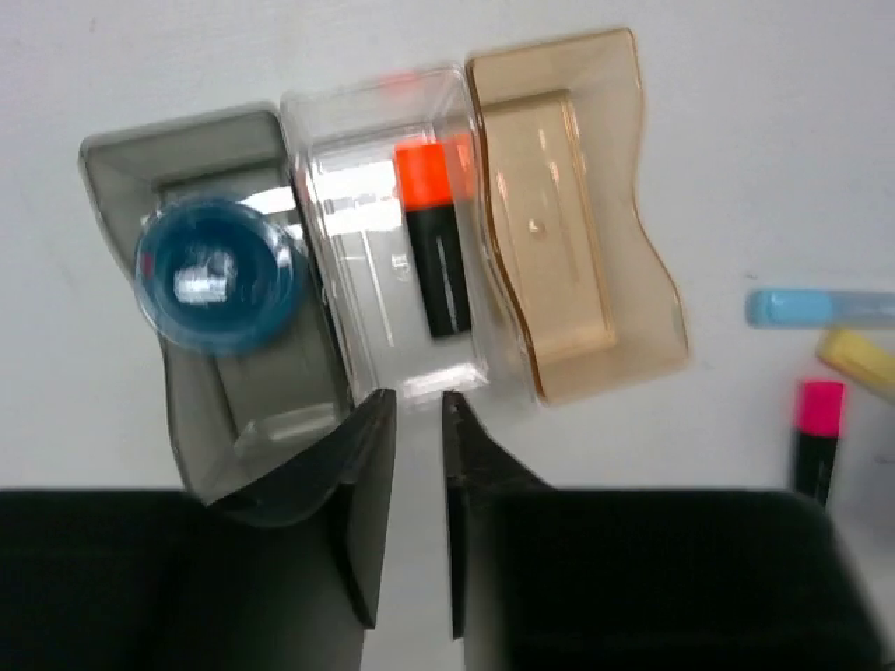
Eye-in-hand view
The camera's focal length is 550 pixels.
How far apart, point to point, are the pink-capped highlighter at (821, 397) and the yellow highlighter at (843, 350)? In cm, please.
3.3 cm.
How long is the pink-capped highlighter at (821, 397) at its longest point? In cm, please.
7.5 cm.
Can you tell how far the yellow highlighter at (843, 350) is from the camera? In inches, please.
13.4 in.
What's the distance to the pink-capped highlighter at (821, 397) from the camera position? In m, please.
0.340 m.
